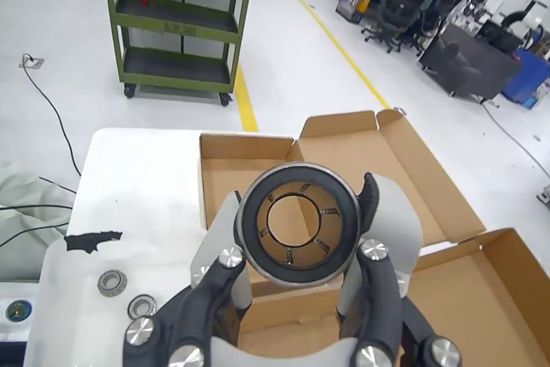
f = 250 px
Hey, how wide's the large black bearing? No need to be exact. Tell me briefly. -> In reality, the large black bearing is 49 millimetres wide.
